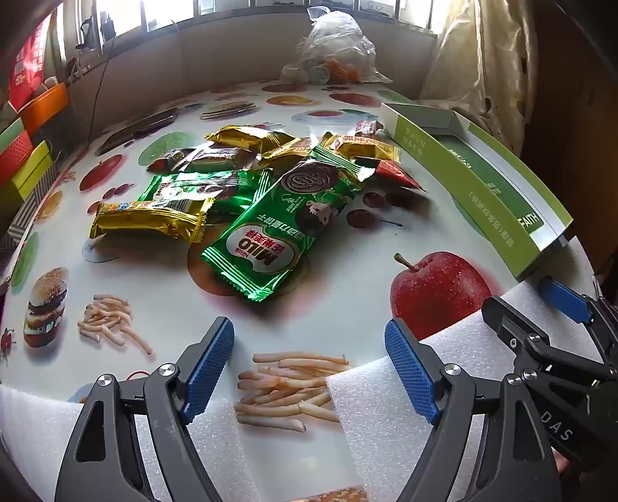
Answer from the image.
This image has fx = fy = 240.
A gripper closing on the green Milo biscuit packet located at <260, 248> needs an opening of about 1.8 inches.
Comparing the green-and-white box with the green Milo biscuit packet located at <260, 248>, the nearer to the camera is the green Milo biscuit packet.
